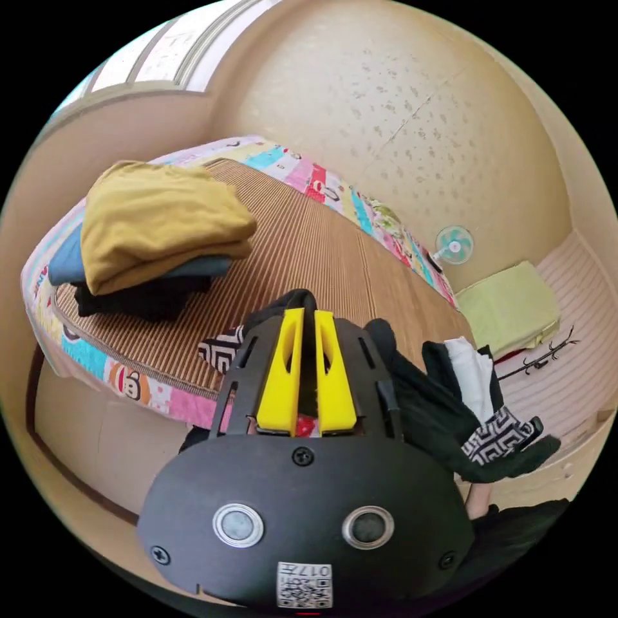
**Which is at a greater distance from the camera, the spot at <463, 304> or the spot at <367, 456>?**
The spot at <463, 304>

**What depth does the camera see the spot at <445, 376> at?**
52.8 centimeters

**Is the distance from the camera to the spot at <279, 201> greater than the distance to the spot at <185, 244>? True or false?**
True

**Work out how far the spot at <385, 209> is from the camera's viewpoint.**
127.3 centimeters

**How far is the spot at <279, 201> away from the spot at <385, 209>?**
109.0 centimeters

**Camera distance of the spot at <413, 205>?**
134.9 centimeters

